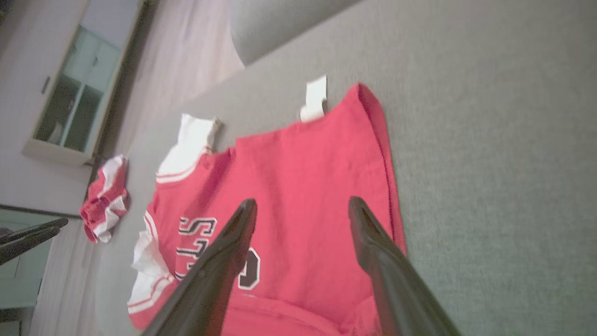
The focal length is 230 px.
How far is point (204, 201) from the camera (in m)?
0.309
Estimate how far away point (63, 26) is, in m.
1.858
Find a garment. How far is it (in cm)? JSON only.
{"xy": [104, 206], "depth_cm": 50.7}
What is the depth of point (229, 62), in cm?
115.9
